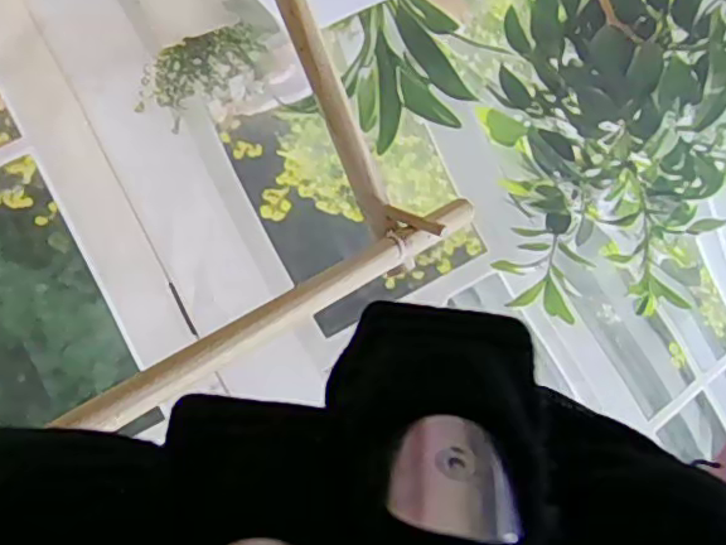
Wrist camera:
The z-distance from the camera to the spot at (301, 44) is 37.0 cm.
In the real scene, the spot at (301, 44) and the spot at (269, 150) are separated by 15.6 cm, point to point.
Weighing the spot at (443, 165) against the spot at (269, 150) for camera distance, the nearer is the spot at (269, 150).
